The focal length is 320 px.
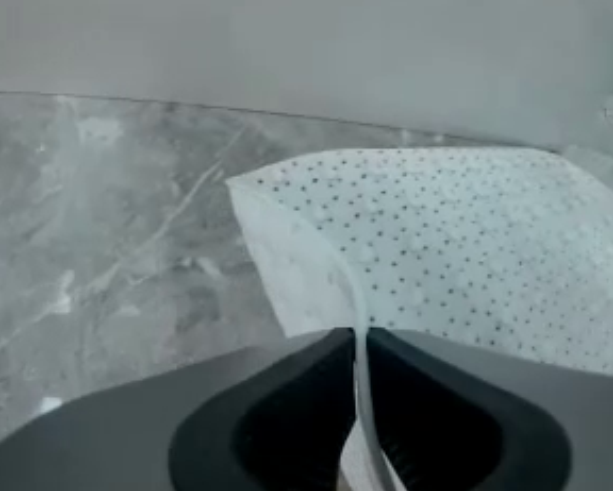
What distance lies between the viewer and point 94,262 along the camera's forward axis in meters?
0.190

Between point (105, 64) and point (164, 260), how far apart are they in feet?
0.619

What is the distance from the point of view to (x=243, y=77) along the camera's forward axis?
269 millimetres

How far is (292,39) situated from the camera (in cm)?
24.2

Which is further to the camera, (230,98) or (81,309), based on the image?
(230,98)

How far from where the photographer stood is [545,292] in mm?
251

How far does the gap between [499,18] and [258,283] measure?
1.079 feet

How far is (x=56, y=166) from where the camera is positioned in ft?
0.705

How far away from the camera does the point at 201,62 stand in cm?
25.0

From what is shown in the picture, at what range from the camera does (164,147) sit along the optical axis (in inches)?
9.85

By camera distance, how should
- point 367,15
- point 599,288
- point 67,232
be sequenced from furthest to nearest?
point 599,288, point 367,15, point 67,232

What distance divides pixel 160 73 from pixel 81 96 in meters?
0.084

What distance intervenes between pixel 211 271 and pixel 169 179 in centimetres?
8.4

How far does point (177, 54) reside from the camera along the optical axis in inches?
9.44

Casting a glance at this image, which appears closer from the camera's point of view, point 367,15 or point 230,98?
point 367,15

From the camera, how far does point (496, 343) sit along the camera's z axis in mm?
216

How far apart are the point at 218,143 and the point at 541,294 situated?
318 millimetres

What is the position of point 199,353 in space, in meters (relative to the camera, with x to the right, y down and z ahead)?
(-0.059, 0.061, 0.179)

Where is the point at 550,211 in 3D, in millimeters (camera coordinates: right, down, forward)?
(292, -29, 324)

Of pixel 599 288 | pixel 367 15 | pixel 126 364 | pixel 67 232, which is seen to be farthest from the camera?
pixel 599 288

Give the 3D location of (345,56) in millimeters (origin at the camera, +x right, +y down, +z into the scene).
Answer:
(33, -174, 261)

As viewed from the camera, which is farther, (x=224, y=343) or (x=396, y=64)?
(x=396, y=64)

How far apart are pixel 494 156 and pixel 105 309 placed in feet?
1.412
